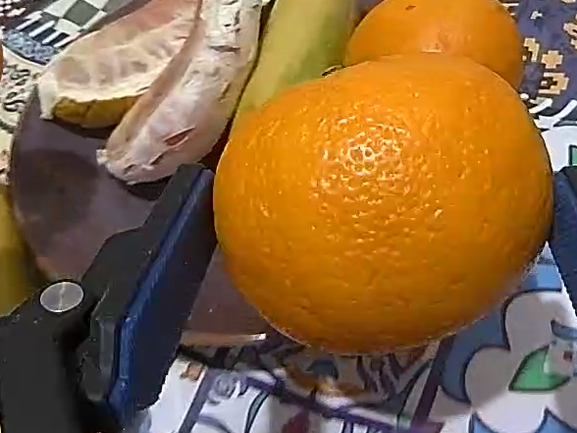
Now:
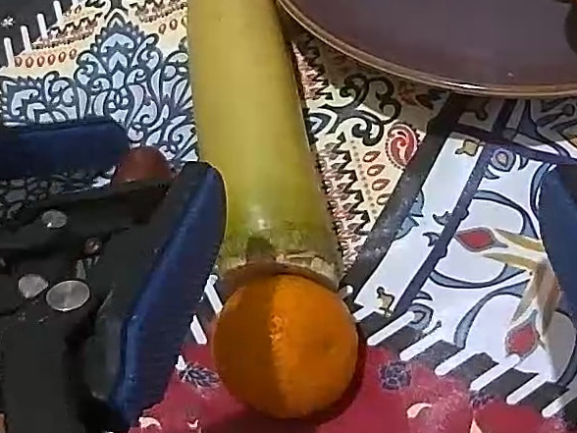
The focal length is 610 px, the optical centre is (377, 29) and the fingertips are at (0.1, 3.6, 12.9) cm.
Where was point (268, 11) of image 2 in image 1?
[10, 228]
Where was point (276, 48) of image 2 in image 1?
[11, 272]
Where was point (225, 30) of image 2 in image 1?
out of view
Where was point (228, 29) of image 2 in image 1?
out of view
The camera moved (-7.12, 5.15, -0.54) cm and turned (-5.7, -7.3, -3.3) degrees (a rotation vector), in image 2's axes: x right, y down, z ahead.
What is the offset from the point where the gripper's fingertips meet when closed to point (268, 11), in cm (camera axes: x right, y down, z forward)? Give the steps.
Same point in image 1: (10, 228)
Lens distortion: too large to triangulate
Depth by eye ≈ 19.9 cm
Right of the camera = (x - centre x) · depth / focal length = (268 - 377) · 19.9 / 610 = -3.6 cm
Down from the camera = (y - centre y) · depth / focal length = (11 - 29) · 19.9 / 610 = -0.6 cm
From the fingertips = (right, down, depth) - fingertips = (-3.6, -0.6, 19.9) - (0.1, 3.6, 12.9) = (-3.7, -4.2, 7.0) cm
Is that point where the fingertips would close? no
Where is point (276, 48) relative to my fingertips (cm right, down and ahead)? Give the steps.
Same point in image 1: (11, 272)
Lens distortion: too large to triangulate
Depth by eye ≈ 19.0 cm
Right of the camera = (x - centre x) · depth / focal length = (276 - 377) · 19.0 / 610 = -3.1 cm
Down from the camera = (y - centre y) · depth / focal length = (48 - 29) · 19.0 / 610 = 0.6 cm
From the fingertips = (right, down, depth) - fingertips = (-3.1, 0.6, 19.0) - (0.1, 3.6, 12.9) = (-3.2, -3.0, 6.1) cm
Is that point where the fingertips would close? no
